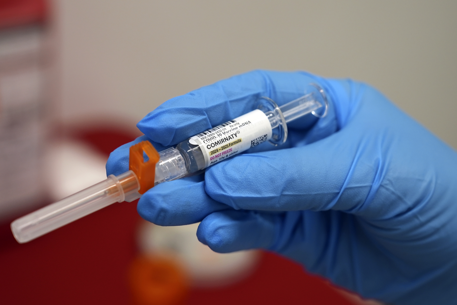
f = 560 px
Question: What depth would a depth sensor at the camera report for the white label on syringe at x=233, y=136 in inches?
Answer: 7.2 inches

